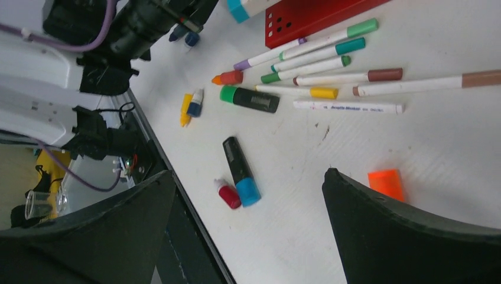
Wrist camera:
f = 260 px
If this photo were rotated 90 degrees counterclockwise, would the blue cap seen at (x=247, y=190) be above or below the orange cap seen at (x=385, y=183)?
Answer:
Below
Suppose a straight sweep across the picture passes the blue cap seen at (x=247, y=190) and then the orange cap seen at (x=385, y=183). Does it end on the right or left side?
Answer:
Right
